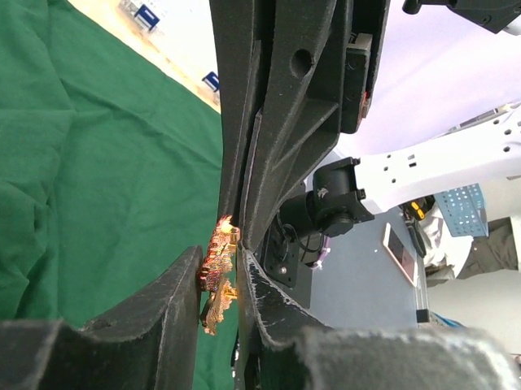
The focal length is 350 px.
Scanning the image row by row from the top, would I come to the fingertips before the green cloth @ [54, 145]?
no
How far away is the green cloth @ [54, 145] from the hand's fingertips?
approx 7.4 inches
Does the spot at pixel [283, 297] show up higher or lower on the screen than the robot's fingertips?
lower
